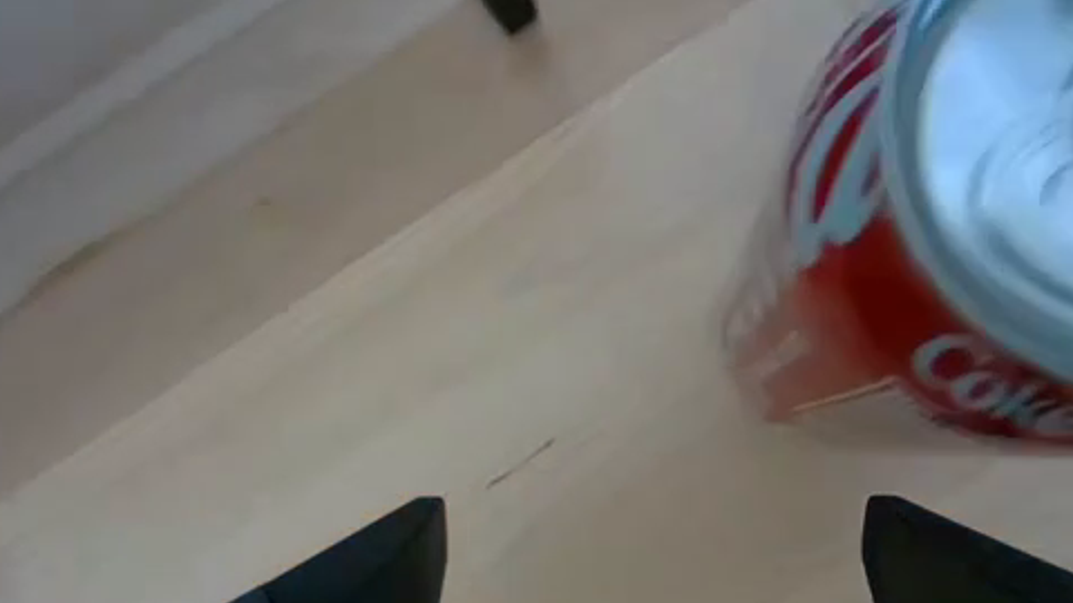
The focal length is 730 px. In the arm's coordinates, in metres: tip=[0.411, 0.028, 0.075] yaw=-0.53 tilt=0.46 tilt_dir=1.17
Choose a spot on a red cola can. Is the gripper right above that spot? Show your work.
Red cola can: at (1018, 262)
Going straight down, the gripper lands at: (641, 505)
Gap right in the picture ≈ 0.039 m
Gap up in the picture ≈ 0.030 m
Picture right, in the arm's axes = (cos(yaw), sin(yaw)) = (cos(-0.53), sin(-0.53)) = (0.863, -0.506)
Picture up, in the arm's axes = (-sin(yaw), cos(yaw)) = (0.506, 0.863)
Move = gap right × picture right + gap up × picture up = 0.039 × (0.863, -0.506) + 0.030 × (0.506, 0.863) = (0.049, 0.006) m
New position = tip + move = (0.411, 0.028) + (0.049, 0.006) = (0.460, 0.034) m
Distance to move = √(0.049² + 0.006²) = 0.049 m
Lined up (within 0.02 m)? 0.049 ≥ 0.02, so no
